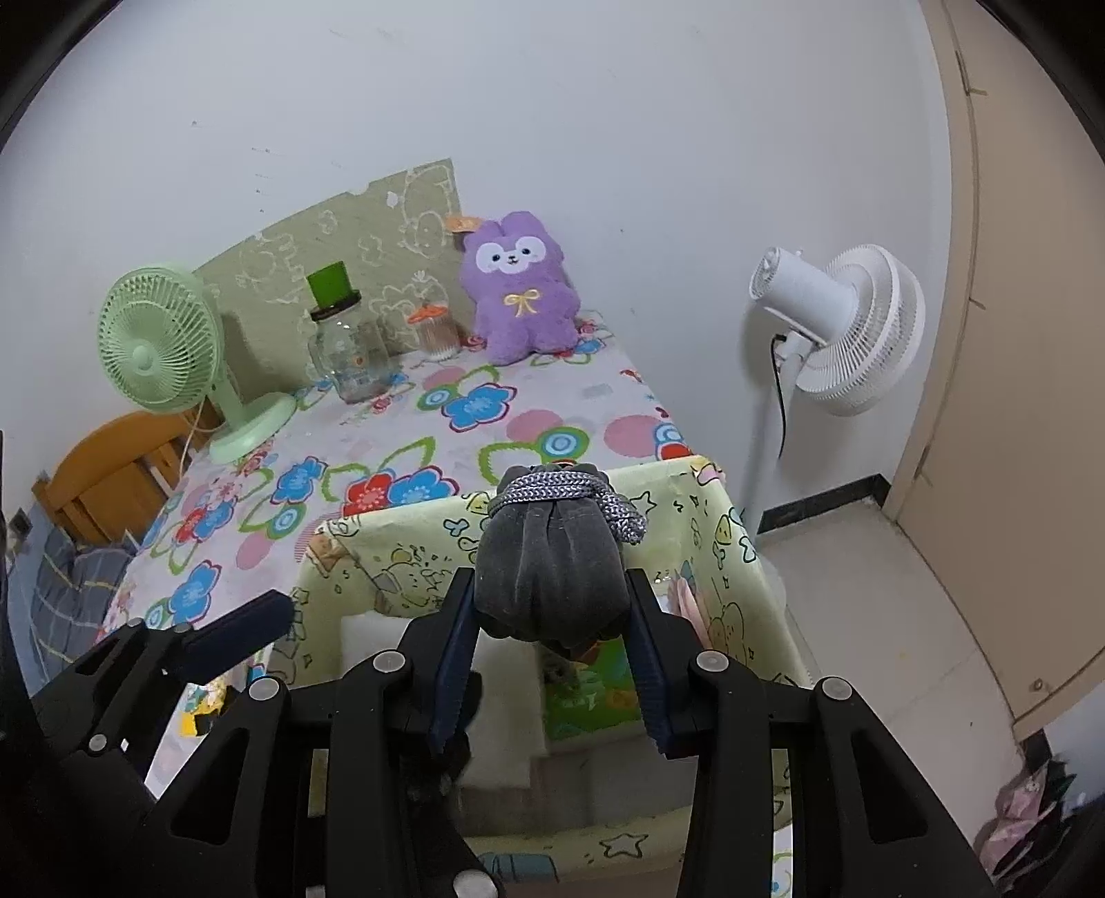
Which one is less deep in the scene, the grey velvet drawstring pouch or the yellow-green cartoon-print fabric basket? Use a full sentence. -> Of the two, the grey velvet drawstring pouch and the yellow-green cartoon-print fabric basket, the one nearest the camera is the grey velvet drawstring pouch.
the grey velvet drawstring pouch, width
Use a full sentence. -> Side to side, the width of the grey velvet drawstring pouch is about 0.040 m.
